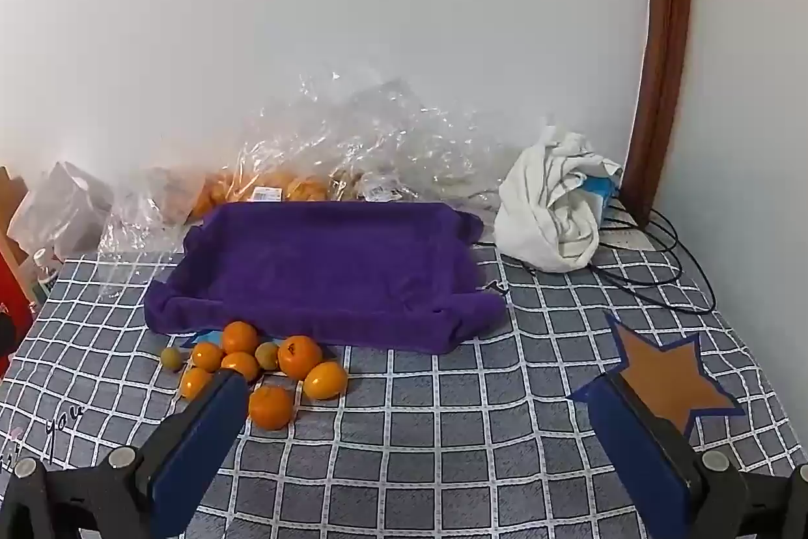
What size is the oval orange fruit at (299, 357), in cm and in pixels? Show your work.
Real size ≈ 3.6 cm
Edges: (283, 341), (311, 369)
Size in the image = √((311 − 283)² + (369 − 341)²) = 40 px
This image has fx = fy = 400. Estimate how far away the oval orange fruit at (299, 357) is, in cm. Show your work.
Distance from the camera = focal length × real size / size in the image = 400 × 3.6 / 40 = 36.0 cm
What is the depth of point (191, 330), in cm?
40.0
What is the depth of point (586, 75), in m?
0.584
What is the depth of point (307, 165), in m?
0.610
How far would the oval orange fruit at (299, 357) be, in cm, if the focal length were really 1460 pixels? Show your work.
Distance from the camera = focal length × real size / size in the image = 1460 × 3.6 / 40 = 131.4 cm
